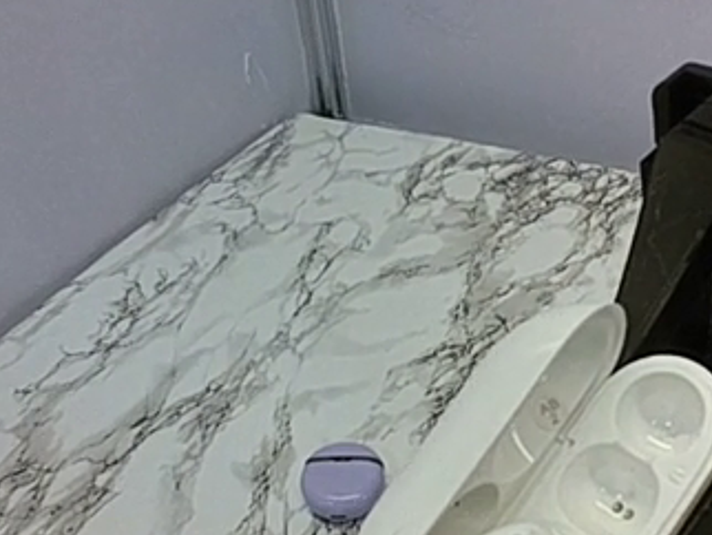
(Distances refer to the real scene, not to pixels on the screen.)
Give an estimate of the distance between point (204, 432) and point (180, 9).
41.7 cm

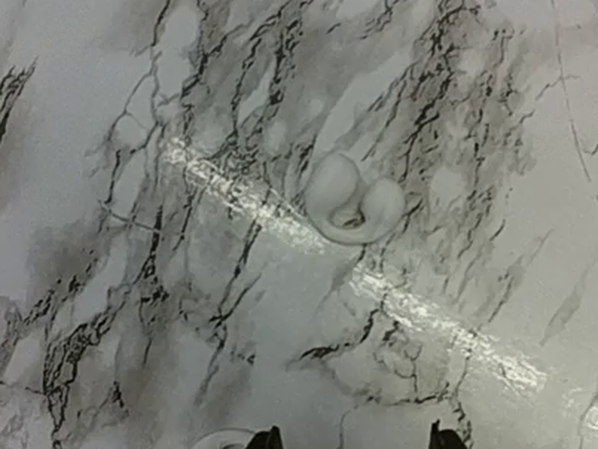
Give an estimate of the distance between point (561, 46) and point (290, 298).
12.2 cm

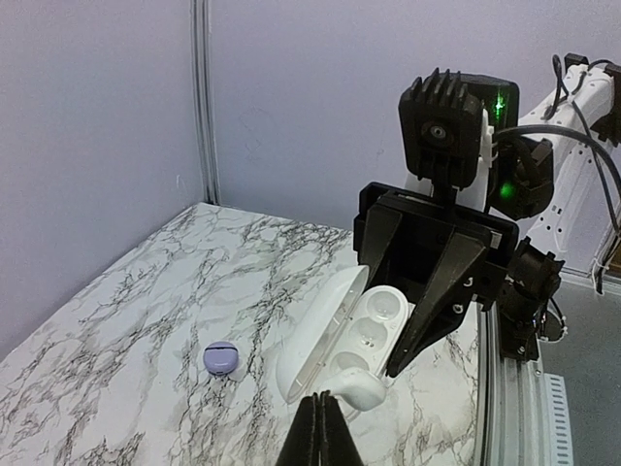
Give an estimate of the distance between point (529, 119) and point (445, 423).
36.4 cm

